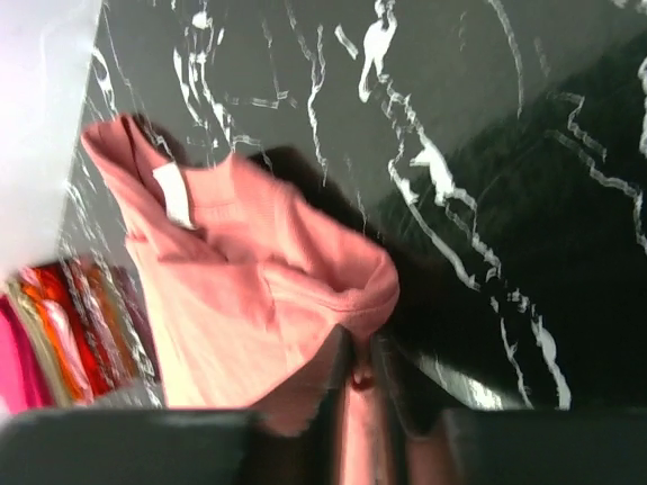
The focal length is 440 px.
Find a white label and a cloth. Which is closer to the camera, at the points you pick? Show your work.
White label: at (169, 174), depth ≈ 23.1 cm
Cloth: at (24, 388), depth ≈ 62.6 cm
Comparison: 23.1 < 62.6
Closer to the camera: white label
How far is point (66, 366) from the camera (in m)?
0.664
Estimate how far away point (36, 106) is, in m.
0.317
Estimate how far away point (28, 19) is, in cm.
24.5
